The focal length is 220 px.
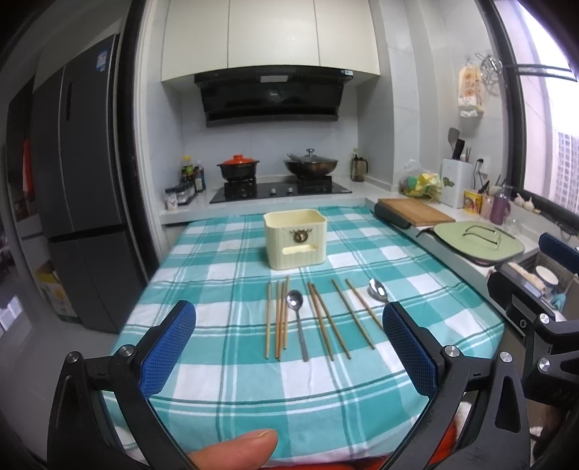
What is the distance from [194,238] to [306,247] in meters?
0.468

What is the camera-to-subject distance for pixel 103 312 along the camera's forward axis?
1.063 metres

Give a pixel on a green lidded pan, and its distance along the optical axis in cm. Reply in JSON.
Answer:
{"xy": [477, 244], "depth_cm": 50.3}

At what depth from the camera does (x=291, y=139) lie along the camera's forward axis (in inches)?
56.83

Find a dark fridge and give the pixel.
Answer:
(83,216)

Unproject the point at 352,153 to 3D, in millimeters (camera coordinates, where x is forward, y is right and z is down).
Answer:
(1530, 480, -643)

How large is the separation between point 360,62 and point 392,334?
4.643ft

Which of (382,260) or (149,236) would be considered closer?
(382,260)

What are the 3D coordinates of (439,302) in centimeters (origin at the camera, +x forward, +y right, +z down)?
(42.1, 35.6, 14.6)

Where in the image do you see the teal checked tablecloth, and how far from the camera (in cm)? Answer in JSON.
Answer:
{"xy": [224, 390], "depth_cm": 27.6}

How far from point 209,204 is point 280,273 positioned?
66.8 centimetres

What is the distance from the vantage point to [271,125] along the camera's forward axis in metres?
1.387

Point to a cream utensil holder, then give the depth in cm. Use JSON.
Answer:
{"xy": [295, 238], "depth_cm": 57.1}

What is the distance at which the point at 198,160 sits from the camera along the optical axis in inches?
55.28

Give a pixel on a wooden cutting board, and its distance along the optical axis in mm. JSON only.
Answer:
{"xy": [415, 212], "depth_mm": 768}

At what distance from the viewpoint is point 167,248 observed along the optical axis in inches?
39.65

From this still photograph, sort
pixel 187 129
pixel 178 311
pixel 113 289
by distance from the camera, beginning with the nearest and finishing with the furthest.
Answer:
pixel 178 311 < pixel 113 289 < pixel 187 129

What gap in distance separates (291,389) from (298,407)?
0.108ft

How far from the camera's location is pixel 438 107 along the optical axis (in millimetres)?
830

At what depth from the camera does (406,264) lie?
58.5 cm

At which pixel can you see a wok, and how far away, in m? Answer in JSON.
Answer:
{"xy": [311, 166], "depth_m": 1.148}

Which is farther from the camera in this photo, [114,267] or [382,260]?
[114,267]

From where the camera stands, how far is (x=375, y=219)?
3.079 feet
